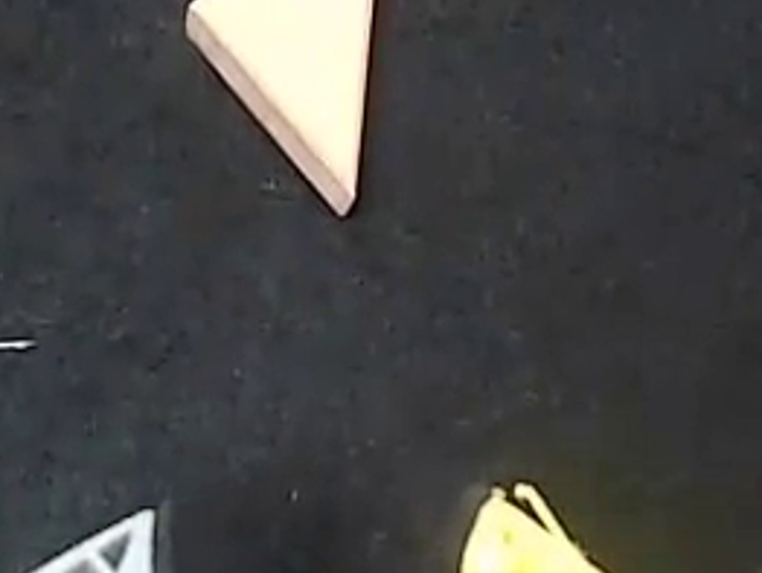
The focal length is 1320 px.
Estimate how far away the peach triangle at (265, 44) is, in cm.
18.2
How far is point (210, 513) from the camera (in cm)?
16.6
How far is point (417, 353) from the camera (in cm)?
17.6
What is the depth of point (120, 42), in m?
0.183
